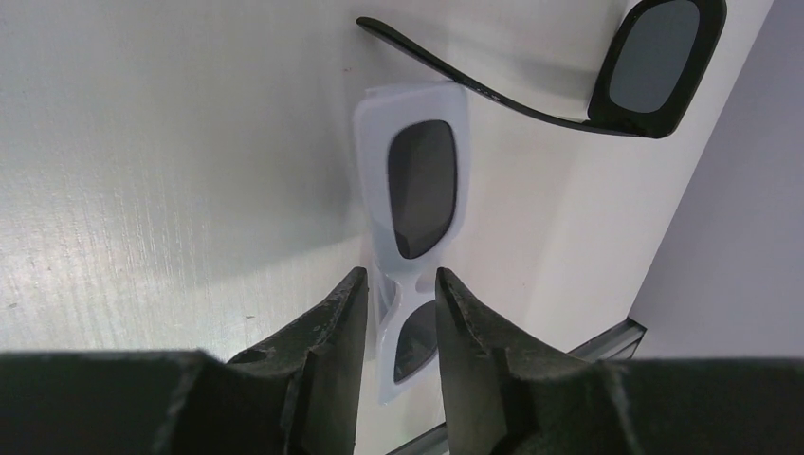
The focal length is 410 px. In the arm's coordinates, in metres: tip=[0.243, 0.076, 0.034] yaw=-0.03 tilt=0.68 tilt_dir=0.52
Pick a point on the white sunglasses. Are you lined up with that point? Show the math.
White sunglasses: pixel (422, 185)
Going straight down, the gripper lands at: (396, 271)
Error right in the image ≈ 0.013 m
Error up in the image ≈ 0.030 m
Image right, in the arm's axes = (cos(yaw), sin(yaw)) = (cos(-0.03), sin(-0.03)) = (1.000, -0.030)
Image up, in the arm's axes = (-sin(yaw), cos(yaw)) = (0.030, 1.000)
Move = error right · image right + error up · image up = 0.013 · (1.000, -0.030) + 0.030 · (0.030, 1.000) = (0.014, 0.030) m
New position = tip + move = (0.243, 0.076) + (0.014, 0.030) = (0.257, 0.106) m
Distance to move = √(0.014² + 0.030²) = 0.033 m
Lined up (within 0.02 m)? 0.033 ≥ 0.02, so no
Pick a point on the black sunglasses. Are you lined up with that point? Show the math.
Black sunglasses: pixel (654, 66)
Going straight down, the gripper lands at: (396, 271)
Error right in the image ≈ 0.139 m
Error up in the image ≈ 0.059 m
Image right, in the arm's axes = (cos(yaw), sin(yaw)) = (cos(-0.03), sin(-0.03)) = (1.000, -0.030)
Image up, in the arm's axes = (-sin(yaw), cos(yaw)) = (0.030, 1.000)
Move = error right · image right + error up · image up = 0.139 · (1.000, -0.030) + 0.059 · (0.030, 1.000) = (0.141, 0.055) m
New position = tip + move = (0.243, 0.076) + (0.141, 0.055) = (0.384, 0.131) m
Distance to move = √(0.141² + 0.055²) = 0.151 m
Lined up (within 0.02 m)? 0.151 ≥ 0.02, so no
